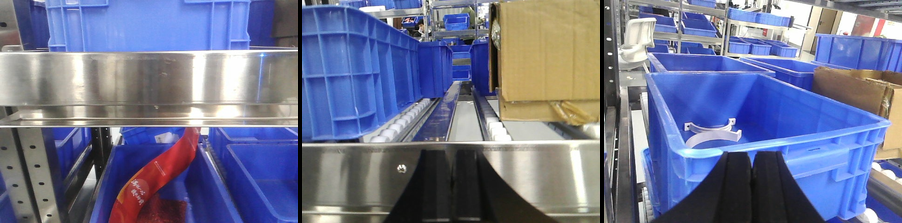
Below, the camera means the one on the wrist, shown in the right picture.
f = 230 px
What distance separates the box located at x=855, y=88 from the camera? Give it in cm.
62.6 centimeters, roughly.

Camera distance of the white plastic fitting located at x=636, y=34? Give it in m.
I'd estimate 2.110 meters.

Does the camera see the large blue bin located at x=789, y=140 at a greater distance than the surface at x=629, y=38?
No

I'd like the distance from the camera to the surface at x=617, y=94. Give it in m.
0.744 meters or so.

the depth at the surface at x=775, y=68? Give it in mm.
899 millimeters or so.

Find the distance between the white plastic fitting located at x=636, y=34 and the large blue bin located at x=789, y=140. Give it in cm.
About 222.7 centimeters.

